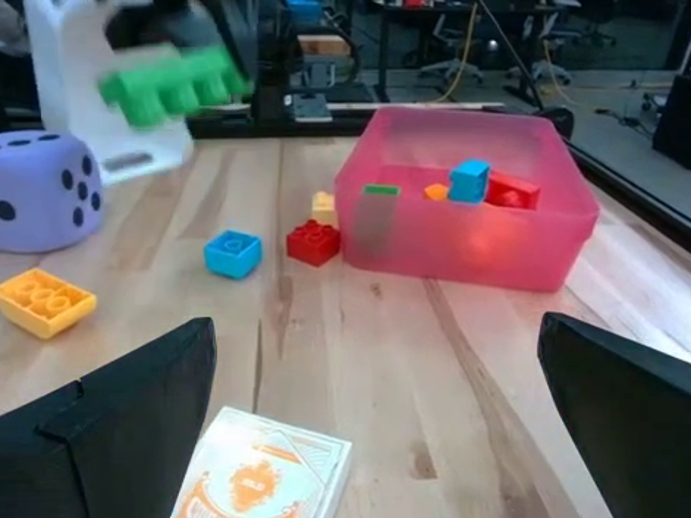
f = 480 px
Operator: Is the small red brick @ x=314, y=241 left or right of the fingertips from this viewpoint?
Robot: left
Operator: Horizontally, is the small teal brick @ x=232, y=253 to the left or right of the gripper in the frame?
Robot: left
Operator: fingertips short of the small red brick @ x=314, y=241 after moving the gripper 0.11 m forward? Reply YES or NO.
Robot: YES
